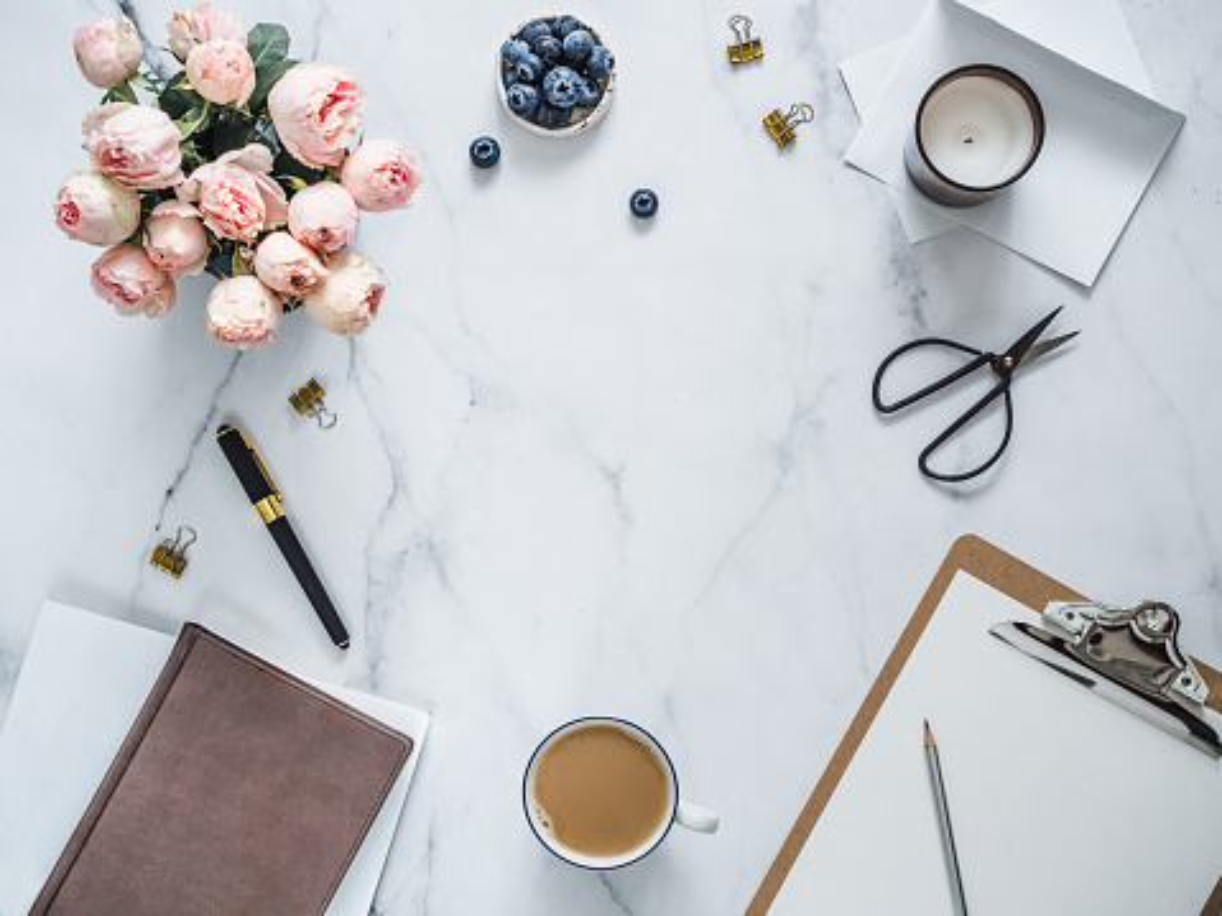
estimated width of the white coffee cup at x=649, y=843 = 3.1 inches
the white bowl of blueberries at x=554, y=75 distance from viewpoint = 34.9 inches
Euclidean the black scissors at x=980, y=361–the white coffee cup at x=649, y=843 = 12.7 inches
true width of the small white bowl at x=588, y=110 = 2.7 inches
